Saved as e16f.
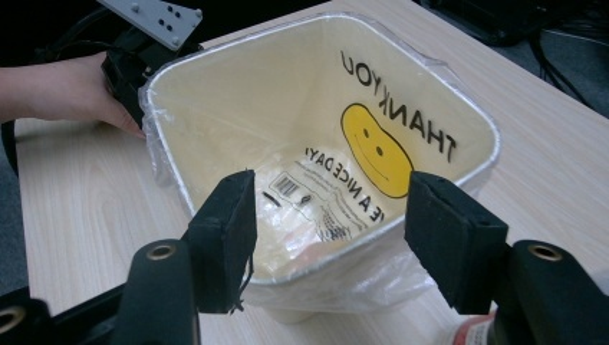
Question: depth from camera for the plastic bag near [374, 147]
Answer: About 25.2 cm.

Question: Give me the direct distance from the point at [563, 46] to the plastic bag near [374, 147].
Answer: About 181.7 cm.

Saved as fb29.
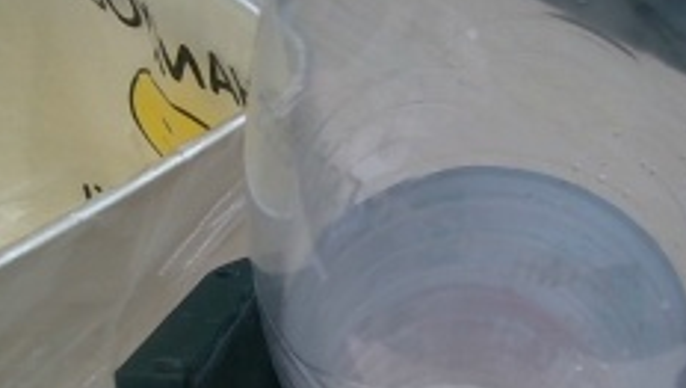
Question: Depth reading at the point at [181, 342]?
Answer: About 7.5 cm.

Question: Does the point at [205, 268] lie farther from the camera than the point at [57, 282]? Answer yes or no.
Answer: Yes.

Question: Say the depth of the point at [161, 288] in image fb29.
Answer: About 17.3 cm.

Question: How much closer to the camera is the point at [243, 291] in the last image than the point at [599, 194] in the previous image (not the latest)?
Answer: 21.7 cm.

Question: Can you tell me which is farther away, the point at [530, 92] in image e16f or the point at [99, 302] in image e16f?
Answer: The point at [530, 92] in image e16f.

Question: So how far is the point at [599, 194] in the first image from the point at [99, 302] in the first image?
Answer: About 41.0 cm.

